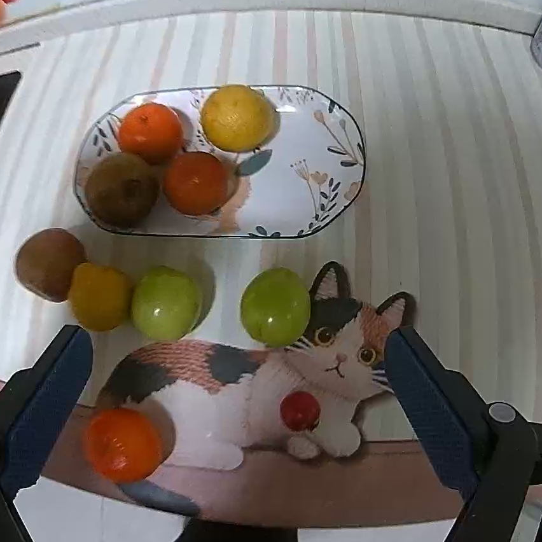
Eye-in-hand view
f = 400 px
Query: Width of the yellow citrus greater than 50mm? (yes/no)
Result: yes
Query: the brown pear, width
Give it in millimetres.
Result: 62mm
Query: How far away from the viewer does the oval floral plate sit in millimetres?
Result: 346mm
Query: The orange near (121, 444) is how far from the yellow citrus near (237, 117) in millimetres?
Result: 277mm
